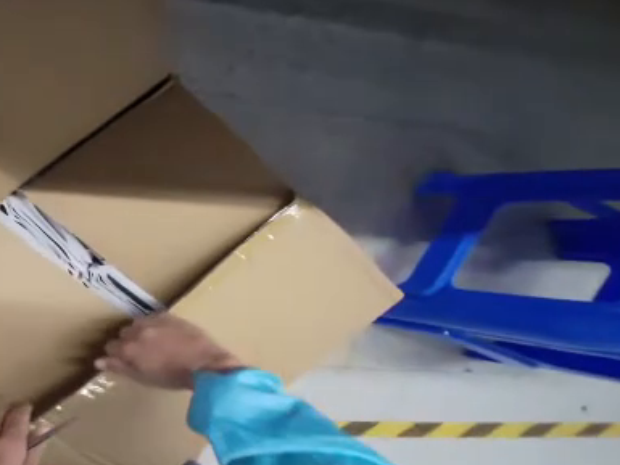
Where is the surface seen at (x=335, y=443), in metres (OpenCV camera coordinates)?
(0.018, 0.170, 0.322)

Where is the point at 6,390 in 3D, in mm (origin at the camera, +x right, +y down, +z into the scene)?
(-311, 225, 453)

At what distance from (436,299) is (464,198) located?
229 mm

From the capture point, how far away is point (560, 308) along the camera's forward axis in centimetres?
84.3

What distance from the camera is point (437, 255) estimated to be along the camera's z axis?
3.125 ft

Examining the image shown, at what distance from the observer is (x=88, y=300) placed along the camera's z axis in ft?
1.71

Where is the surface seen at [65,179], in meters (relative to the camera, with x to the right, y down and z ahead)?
(-0.254, -0.085, 0.514)

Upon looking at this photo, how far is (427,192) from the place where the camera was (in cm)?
102.8

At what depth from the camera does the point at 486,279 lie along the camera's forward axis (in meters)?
1.16

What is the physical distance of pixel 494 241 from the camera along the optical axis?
1211 mm

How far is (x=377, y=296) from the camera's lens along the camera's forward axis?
2.266 feet

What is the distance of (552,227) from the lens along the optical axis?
1218mm

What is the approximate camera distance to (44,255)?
51.0 centimetres
